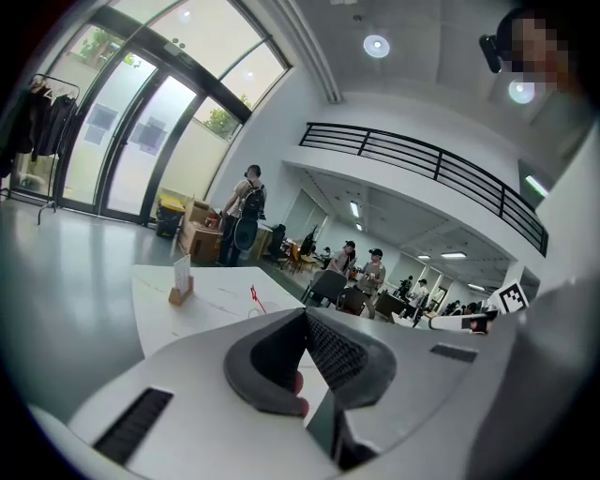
Tell which is farther away: pixel (394, 244) or pixel (377, 310).
pixel (394, 244)
Find the depth of pixel (399, 271). A rough figure will do.
around 4.6m
Does the camera see pixel (297, 271) at a greater distance than pixel (228, 219)?
yes
